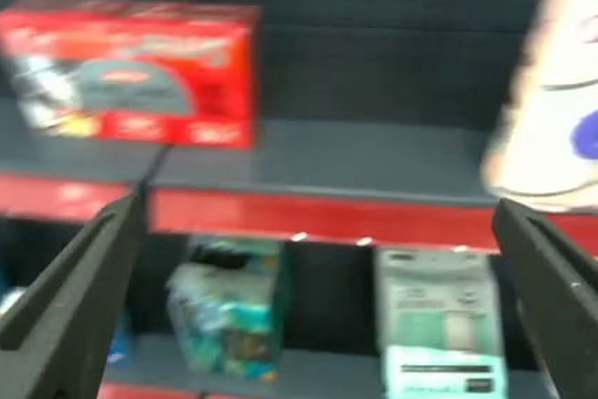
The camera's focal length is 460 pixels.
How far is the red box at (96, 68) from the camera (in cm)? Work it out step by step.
Real size ≈ 23.4 cm
Edges: (8, 64), (252, 77)
Size in pixels = √((252 - 8)² + (77 - 64)²) = 244 px
Depth = focal length · real size / size in pixels = 460 · 23.4 / 244 = 44.1 cm
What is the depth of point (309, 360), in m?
0.738
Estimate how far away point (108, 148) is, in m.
0.469
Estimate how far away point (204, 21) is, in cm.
40.8
